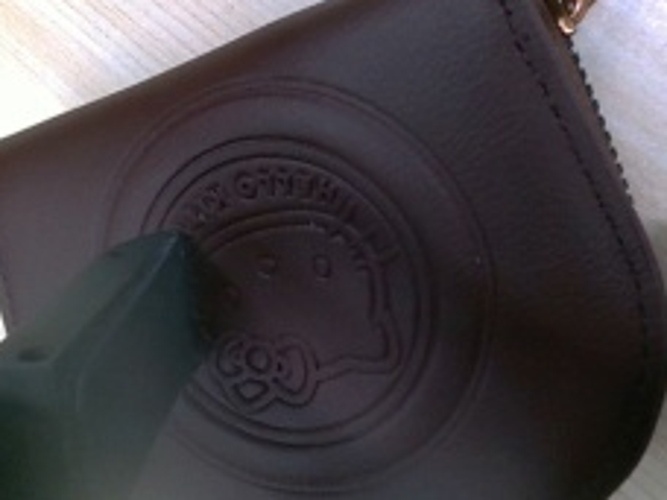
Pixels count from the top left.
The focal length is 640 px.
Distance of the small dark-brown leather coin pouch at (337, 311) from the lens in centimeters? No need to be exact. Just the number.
9
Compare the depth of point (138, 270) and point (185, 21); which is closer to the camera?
point (138, 270)
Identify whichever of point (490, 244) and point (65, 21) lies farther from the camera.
point (65, 21)
